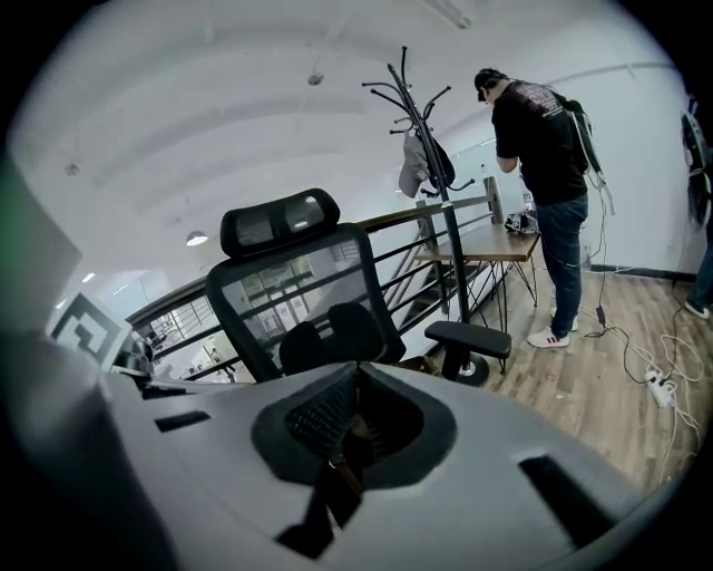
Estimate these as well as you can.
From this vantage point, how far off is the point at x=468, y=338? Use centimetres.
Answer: 37.2
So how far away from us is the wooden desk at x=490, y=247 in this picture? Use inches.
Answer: 26.9
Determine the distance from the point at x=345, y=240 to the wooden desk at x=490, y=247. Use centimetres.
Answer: 69.8
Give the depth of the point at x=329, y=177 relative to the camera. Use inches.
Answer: 150.0
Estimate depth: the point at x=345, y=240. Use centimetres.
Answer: 54.9
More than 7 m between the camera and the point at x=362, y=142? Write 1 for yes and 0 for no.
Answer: 0
